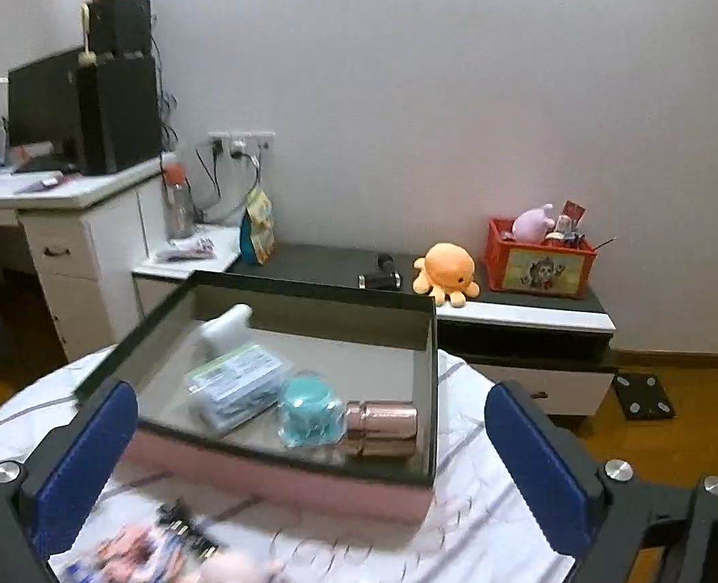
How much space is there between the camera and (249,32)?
3.711ft

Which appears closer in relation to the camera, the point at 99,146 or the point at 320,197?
the point at 99,146

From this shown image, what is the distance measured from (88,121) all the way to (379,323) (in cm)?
113.1

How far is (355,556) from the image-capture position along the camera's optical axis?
241mm

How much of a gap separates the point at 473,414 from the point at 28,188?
138.2 cm

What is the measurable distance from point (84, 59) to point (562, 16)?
4.901 feet

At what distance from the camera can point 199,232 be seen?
1.404 m

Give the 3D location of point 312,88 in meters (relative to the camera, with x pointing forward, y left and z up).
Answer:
(1.208, 0.137, 0.643)

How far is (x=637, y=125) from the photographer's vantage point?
1.104 metres

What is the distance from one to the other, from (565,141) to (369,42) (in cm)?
70.0

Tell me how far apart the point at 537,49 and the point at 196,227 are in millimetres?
1342

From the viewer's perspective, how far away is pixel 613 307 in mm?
1419

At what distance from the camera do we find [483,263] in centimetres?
137.3

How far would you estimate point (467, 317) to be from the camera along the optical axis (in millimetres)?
1088

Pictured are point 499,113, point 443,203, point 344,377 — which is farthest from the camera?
point 443,203

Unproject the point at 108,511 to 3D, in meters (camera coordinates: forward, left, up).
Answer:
(0.239, 0.180, -0.170)

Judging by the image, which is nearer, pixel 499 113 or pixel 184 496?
pixel 184 496

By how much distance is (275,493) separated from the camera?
0.266 m

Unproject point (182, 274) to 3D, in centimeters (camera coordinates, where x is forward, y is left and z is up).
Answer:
(114.5, 51.6, 4.6)

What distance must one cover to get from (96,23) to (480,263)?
1481 millimetres

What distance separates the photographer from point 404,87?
1.174 meters

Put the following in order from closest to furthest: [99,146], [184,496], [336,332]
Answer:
[184,496] → [336,332] → [99,146]

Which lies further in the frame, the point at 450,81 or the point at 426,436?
the point at 450,81
